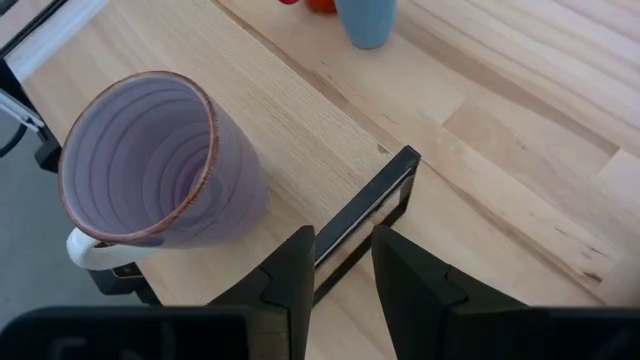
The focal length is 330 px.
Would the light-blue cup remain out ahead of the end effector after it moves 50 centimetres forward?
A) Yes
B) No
B) No
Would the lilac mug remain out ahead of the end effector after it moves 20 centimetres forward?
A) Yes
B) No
B) No
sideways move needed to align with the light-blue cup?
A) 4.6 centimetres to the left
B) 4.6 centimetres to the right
B) 4.6 centimetres to the right
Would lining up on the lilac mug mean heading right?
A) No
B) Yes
A) No
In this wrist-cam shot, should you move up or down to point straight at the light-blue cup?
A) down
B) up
B) up
